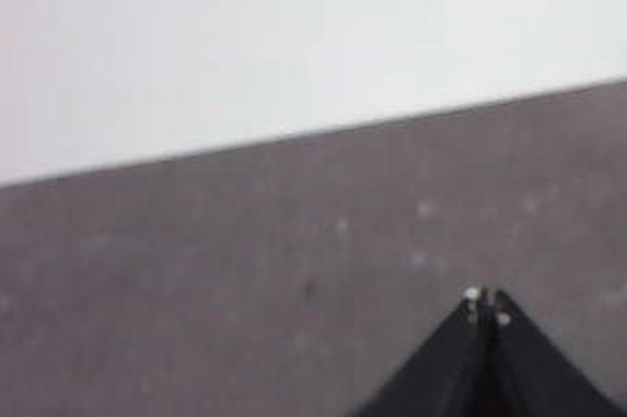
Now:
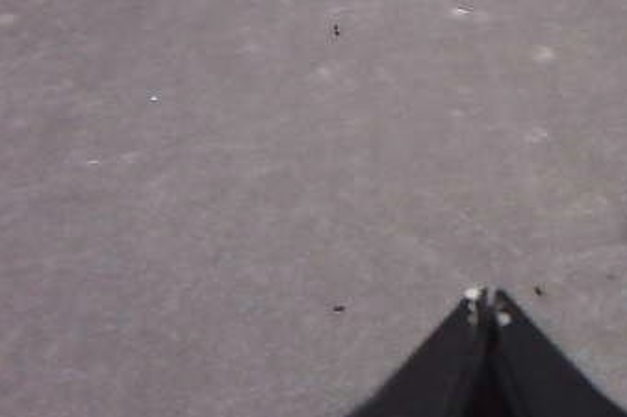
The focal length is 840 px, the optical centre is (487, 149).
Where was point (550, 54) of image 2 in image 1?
hidden
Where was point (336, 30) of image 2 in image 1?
[309, 289]
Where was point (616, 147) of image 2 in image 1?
hidden
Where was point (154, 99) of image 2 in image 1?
[146, 387]
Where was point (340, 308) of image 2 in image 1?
out of view
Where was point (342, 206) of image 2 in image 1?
out of view
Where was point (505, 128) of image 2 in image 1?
hidden
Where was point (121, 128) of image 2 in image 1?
out of view
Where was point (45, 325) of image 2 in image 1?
out of view
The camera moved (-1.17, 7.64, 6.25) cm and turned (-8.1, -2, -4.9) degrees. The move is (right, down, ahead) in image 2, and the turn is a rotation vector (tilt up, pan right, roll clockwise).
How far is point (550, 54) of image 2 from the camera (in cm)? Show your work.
In image 1: hidden, so can't triangulate
Depth ≈ 47.7 cm
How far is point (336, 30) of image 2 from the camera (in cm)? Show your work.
In image 1: (309, 289)
Lens distortion: small
Without the rotation = (309, 289) rotated by (8.1, 2, 4.9) degrees = (335, 154)
Shift in y = 154 − 30 = 124 px
Pixels from centre = 154 − 149 = 5 px
Depth = (focal length × move down − pixels from centre × move ahead) ÷ shift = (840 × 7.64 − 5 × 6.25) ÷ 124 = (6417.6 − 31.25) ÷ 124 = 6386.35 ÷ 124 = 51.5 cm
